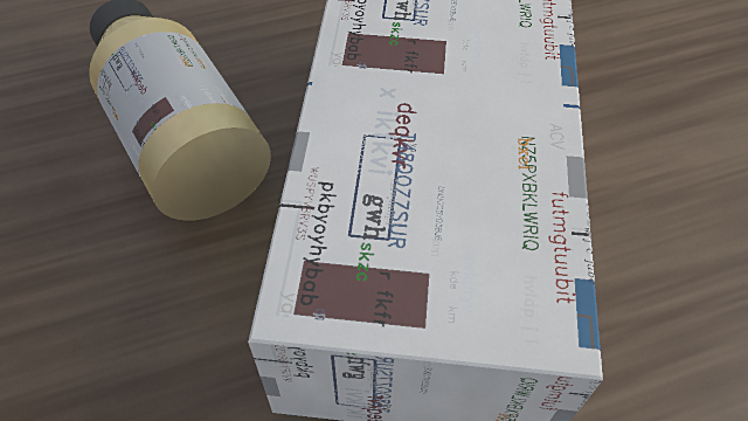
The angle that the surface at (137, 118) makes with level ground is 42 degrees.
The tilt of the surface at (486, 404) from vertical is 0 degrees.
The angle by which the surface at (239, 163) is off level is 90 degrees.
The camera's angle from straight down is 35 degrees.
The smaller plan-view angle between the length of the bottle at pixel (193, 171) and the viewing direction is 33 degrees.
